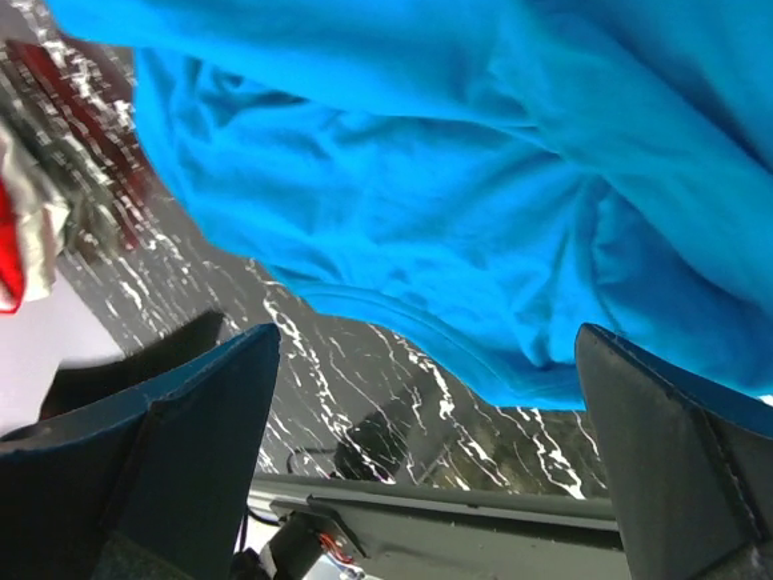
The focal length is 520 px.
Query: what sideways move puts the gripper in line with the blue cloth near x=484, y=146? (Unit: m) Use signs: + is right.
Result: 0.024
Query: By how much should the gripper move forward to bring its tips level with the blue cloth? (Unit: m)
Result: 0.099
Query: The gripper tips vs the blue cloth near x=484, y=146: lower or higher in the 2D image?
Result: lower
